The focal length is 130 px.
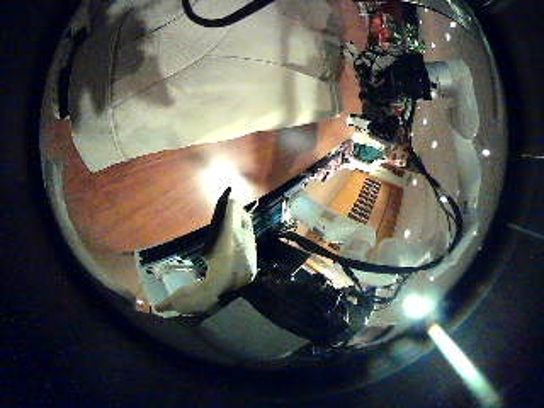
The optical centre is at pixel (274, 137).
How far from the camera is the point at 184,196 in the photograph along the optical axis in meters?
0.127

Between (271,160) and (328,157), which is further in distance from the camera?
(328,157)

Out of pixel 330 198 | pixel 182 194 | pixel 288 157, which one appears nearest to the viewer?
pixel 182 194

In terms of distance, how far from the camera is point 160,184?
0.343 feet

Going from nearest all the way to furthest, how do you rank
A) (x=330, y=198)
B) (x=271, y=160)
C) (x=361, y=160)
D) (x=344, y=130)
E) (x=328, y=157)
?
(x=271, y=160), (x=344, y=130), (x=328, y=157), (x=361, y=160), (x=330, y=198)

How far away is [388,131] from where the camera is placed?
233 mm

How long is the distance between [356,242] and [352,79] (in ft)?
1.757

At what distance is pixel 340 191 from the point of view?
4.658 m

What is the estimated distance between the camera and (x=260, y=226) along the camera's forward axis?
1.177ft

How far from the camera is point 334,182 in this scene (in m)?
3.665

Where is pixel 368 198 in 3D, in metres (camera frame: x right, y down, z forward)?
(3.788, 2.432, 4.124)

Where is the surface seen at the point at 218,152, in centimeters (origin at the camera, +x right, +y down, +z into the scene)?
(-6.7, 1.7, 14.7)

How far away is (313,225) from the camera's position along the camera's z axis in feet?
1.148

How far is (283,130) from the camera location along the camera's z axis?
215 millimetres

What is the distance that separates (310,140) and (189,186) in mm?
251

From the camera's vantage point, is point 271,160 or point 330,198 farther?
point 330,198

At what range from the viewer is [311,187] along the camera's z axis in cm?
259.6

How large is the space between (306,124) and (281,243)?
46.8 centimetres

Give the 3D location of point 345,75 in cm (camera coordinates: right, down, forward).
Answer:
(22.4, -19.4, 34.3)

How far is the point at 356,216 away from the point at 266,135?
5691 millimetres

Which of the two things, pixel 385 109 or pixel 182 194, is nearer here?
pixel 182 194

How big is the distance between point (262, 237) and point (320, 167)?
556 millimetres

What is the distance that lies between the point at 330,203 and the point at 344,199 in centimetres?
60.2
